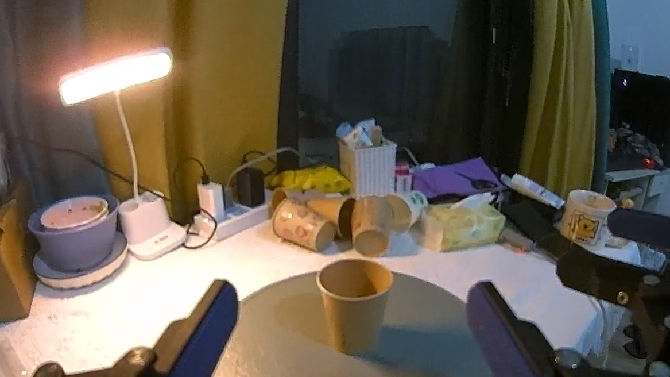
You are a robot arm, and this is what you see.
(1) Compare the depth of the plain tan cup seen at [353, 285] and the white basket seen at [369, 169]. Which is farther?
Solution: The white basket is the more distant one.
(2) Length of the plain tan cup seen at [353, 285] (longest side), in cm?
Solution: close to 9.9 cm
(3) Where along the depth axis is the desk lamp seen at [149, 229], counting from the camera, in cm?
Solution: Somewhere near 52.7 cm.
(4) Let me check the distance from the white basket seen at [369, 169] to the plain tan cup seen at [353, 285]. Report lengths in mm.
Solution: Estimated: 386 mm.
